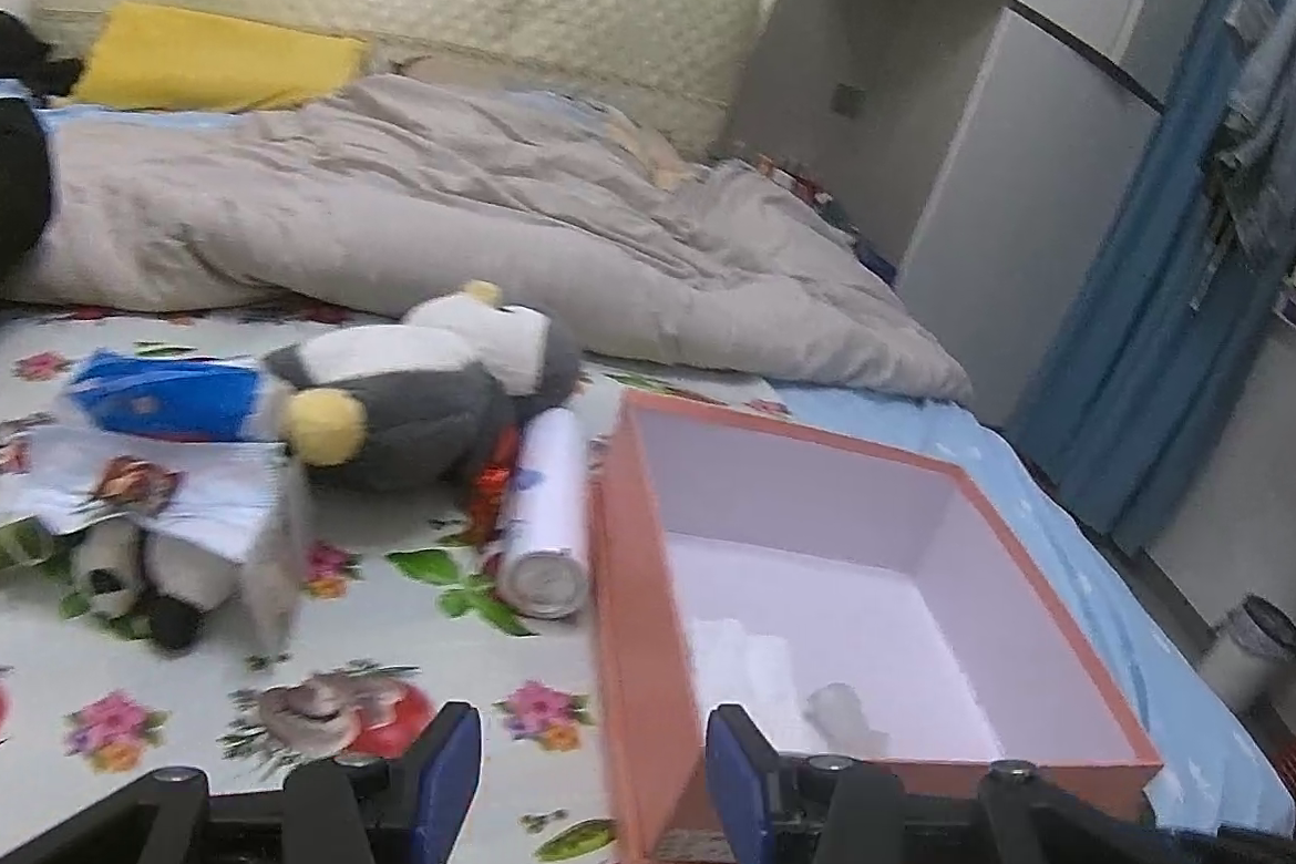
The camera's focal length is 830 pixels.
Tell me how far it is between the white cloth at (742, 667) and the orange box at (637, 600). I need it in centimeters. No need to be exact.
13 centimeters
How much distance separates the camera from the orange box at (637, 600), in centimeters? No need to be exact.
47 centimeters
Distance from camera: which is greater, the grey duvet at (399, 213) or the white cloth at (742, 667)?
the grey duvet
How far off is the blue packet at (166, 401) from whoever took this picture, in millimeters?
467 millimeters
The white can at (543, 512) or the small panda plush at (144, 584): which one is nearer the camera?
the small panda plush
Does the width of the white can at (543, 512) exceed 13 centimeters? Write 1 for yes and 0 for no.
0
